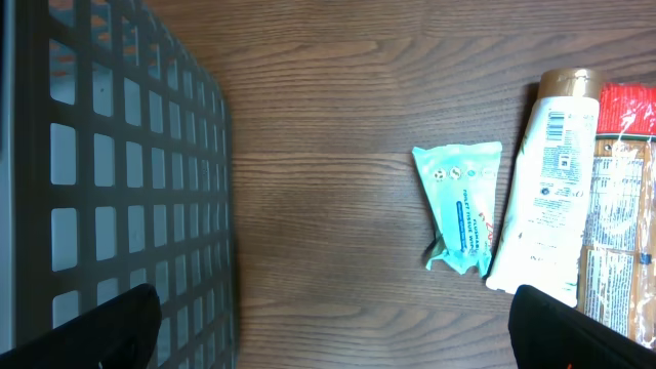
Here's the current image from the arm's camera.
the camera and the point at 23,200 less than 0.05 m apart?
[A] Yes
[B] No
[B]
Which sits closer to the camera, the point at 183,219 or the point at 472,112, in this frame?
[A] the point at 472,112
[B] the point at 183,219
[B]
Estimate depth: the point at 178,234.
[A] 0.239 m
[B] 0.393 m
[A]
How far from the camera would you say the point at 368,350 is?
[A] 0.170 m
[B] 0.352 m
[C] 0.729 m
[D] 1.512 m
[B]
Please tell me the depth of the point at 391,181 as seen from the camera.
[A] 0.353 m
[B] 0.161 m
[C] 0.073 m
[A]
So how far away from us is the point at 557,207 in this picture?
[A] 0.298 m
[B] 0.624 m
[A]
